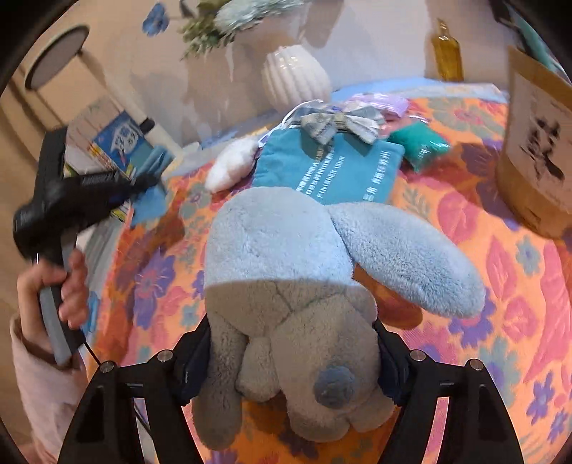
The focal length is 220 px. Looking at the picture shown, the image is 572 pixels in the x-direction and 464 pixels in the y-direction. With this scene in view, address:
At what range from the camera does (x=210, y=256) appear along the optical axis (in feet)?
0.313

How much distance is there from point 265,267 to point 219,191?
0.659 feet

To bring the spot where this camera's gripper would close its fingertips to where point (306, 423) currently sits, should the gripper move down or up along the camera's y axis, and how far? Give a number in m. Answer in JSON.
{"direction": "down", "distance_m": 0.035}

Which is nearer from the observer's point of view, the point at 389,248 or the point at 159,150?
the point at 389,248

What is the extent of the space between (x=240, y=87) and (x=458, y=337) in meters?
0.541

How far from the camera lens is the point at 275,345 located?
0.267 ft

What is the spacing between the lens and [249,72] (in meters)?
0.346

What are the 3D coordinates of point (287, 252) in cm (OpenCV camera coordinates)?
(0.0, 0.1, 8.8)

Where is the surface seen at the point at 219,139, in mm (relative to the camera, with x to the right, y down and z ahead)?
(-137, -225, 386)

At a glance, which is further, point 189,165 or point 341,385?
point 189,165

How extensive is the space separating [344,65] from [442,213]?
1.034 feet

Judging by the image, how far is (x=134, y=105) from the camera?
318 millimetres

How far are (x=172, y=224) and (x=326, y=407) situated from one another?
29.8cm

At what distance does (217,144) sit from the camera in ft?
1.220

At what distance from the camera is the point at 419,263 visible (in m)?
0.081

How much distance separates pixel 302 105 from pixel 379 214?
218 mm

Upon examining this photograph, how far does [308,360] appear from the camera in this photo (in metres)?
0.074

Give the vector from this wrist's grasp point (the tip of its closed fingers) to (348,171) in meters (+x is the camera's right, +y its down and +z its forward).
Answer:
(0.051, -0.106, 0.049)

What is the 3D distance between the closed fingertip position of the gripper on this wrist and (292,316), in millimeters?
48

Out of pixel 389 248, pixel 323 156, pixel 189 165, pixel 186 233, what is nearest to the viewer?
pixel 389 248

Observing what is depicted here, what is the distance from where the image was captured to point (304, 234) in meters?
0.091

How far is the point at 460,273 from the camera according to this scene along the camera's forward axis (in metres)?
0.072

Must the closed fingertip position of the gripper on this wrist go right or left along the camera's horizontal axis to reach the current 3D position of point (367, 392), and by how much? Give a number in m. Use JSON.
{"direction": "right", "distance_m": 0.030}

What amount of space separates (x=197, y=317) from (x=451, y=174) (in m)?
0.275

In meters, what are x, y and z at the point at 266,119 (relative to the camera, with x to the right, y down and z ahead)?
(-0.042, -0.253, 0.367)

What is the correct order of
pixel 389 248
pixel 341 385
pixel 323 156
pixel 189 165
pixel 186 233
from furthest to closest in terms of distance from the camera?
1. pixel 189 165
2. pixel 186 233
3. pixel 323 156
4. pixel 389 248
5. pixel 341 385
